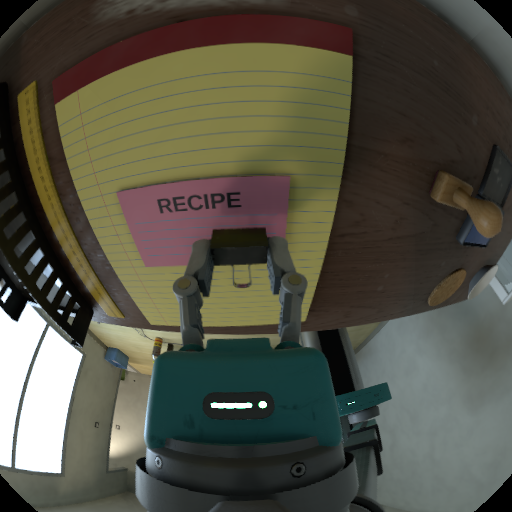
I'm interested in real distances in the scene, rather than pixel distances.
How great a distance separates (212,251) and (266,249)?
3.0 cm

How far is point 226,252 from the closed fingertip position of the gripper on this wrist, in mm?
10

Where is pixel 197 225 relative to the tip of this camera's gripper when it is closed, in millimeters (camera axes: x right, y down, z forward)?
(-34, -24, 27)

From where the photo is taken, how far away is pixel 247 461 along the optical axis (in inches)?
1.04

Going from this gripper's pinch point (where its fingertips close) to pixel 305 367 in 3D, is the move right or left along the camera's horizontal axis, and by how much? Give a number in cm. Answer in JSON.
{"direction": "right", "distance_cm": 2.4}

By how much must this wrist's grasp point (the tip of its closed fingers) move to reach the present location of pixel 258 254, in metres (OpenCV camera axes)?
(0.011, -0.002, -0.004)

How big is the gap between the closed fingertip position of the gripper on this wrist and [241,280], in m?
0.075

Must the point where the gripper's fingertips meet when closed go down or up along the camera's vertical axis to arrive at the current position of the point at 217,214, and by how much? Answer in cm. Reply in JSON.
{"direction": "up", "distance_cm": 3.1}

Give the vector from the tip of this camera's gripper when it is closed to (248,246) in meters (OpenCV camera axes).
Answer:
(0.005, -0.006, -0.009)

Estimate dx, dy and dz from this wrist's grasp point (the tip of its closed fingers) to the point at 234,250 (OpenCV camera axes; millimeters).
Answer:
(-2, -4, -8)

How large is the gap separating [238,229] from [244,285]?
0.051 meters

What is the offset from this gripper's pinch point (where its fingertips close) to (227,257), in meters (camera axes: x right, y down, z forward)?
(-0.007, 0.000, -0.004)

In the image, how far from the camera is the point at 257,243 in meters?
0.112

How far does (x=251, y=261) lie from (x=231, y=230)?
0.022 metres

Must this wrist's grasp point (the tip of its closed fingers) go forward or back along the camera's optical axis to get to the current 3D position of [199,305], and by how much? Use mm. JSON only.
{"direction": "back", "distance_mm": 21}

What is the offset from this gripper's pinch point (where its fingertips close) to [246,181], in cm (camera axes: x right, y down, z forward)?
(0.3, -5.0, 0.7)

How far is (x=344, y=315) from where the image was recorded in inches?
10.48

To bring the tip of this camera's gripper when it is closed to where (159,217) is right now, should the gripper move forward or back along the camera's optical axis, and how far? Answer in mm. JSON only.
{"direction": "forward", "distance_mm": 19}

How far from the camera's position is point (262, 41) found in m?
0.068

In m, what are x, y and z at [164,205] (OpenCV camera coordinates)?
(-0.066, -0.036, 0.133)
